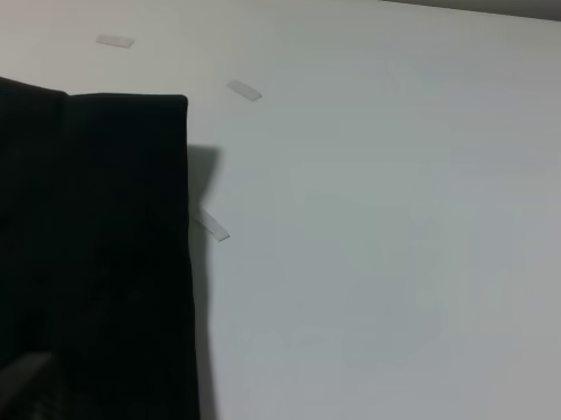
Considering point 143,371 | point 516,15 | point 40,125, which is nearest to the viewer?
point 143,371

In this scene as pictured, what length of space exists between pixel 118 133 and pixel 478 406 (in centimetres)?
28.3

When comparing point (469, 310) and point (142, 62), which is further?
point (142, 62)

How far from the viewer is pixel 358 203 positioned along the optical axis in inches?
19.40

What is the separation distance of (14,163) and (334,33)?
12.52 inches

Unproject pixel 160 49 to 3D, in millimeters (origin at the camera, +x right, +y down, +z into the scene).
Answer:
(-105, -141, 614)

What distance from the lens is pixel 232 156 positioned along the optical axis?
0.523 m

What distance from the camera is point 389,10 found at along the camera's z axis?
0.667 meters

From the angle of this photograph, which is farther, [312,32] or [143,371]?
[312,32]

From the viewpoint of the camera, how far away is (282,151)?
52.9cm

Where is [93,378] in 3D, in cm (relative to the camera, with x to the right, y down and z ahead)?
(-9.6, 8.7, 36.2)

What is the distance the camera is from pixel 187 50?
2.016 ft

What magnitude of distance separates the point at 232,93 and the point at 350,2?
18.1 cm

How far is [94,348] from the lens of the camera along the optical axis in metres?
0.376

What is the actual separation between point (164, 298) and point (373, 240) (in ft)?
0.488

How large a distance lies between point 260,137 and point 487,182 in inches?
6.94

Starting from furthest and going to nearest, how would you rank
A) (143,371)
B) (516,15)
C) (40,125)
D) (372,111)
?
(516,15), (372,111), (40,125), (143,371)

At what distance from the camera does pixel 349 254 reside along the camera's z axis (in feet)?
1.505

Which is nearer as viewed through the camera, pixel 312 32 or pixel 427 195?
pixel 427 195

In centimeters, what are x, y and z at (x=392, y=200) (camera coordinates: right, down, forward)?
(8.1, -0.7, 49.4)

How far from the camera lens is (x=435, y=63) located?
0.611 meters

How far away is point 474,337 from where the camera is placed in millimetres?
413
